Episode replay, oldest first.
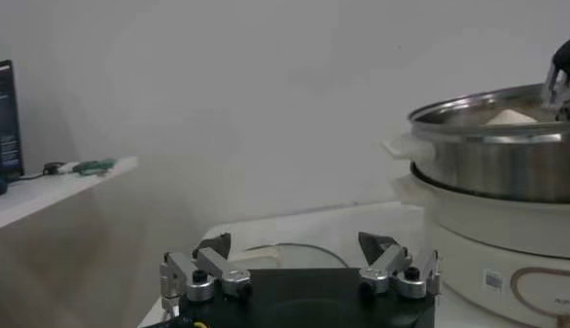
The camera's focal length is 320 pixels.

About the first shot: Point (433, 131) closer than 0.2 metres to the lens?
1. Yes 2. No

2.

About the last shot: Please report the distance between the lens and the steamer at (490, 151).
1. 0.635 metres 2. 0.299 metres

2.

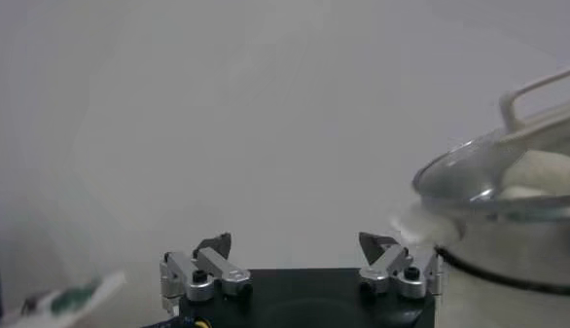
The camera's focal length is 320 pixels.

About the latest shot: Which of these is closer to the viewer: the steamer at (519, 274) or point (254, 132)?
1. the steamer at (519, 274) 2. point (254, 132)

1.

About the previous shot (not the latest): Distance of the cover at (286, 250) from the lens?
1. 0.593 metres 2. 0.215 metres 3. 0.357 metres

1.

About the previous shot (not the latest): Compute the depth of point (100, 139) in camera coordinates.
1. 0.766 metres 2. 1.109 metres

1.

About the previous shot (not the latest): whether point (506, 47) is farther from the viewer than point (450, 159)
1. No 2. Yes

2.

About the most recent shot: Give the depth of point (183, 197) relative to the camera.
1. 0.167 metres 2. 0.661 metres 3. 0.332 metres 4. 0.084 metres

2.

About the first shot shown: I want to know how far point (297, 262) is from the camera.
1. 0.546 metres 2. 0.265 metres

1.

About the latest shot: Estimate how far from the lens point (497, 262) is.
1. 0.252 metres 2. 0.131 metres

1.

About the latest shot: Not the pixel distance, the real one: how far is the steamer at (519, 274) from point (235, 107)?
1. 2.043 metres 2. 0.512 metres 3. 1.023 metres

2.

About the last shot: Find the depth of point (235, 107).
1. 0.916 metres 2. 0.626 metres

2.

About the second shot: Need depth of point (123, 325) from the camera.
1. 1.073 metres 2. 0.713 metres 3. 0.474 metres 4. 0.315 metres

2.

